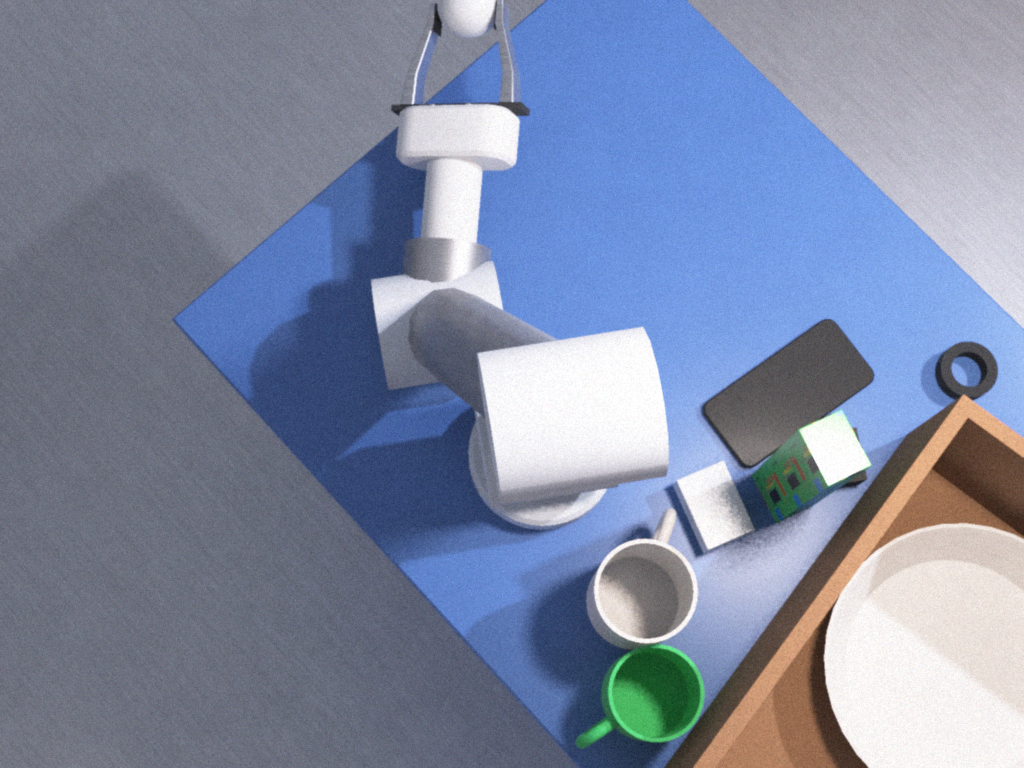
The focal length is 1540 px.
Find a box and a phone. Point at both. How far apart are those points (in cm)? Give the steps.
Box: at (713, 507), depth ≈ 133.2 cm
Phone: at (788, 392), depth ≈ 137.7 cm
Gap across the image ≈ 12.3 cm
Depth gap = 137.7 - 133.2 = 4.5 cm
Distance = √(gap across the image² + depth gap²) = √(12.3² + 4.5²) = 13.1 cm
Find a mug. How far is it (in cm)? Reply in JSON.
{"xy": [649, 696], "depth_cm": 132.1}
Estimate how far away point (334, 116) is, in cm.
221.1
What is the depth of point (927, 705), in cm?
132.0
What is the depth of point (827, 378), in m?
1.380
